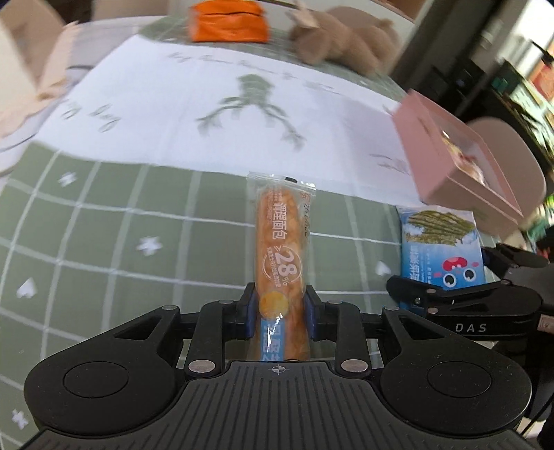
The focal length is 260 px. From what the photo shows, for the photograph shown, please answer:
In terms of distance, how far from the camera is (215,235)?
182 mm

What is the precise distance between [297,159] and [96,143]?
199 millimetres

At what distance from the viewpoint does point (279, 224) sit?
0.502 ft

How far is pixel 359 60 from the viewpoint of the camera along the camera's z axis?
1.400 ft

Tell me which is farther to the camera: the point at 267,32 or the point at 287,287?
the point at 267,32

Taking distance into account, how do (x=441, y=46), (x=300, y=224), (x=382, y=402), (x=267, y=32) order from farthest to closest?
(x=441, y=46)
(x=267, y=32)
(x=300, y=224)
(x=382, y=402)

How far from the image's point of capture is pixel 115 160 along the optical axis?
188 mm

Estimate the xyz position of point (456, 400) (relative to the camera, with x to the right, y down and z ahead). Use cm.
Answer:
(4.2, 4.0, 4.0)

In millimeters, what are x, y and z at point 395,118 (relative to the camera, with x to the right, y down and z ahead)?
(197, -183, 370)

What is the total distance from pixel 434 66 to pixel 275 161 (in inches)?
89.69

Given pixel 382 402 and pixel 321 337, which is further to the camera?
pixel 321 337

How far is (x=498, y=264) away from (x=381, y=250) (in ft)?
0.37

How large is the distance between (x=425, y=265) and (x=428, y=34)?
10.423ft

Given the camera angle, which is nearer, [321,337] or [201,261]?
[321,337]

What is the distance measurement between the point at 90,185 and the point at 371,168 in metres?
0.28

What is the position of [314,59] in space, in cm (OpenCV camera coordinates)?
(6.8, -30.7, 39.5)

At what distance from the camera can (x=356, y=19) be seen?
69.7 centimetres

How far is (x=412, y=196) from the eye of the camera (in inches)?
11.07

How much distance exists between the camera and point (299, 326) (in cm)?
12.2

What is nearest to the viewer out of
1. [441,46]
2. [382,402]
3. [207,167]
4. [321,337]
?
[382,402]

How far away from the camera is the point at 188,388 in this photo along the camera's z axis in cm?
5.1

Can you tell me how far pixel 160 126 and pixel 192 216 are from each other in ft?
0.36

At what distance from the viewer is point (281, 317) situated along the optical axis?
12.1cm
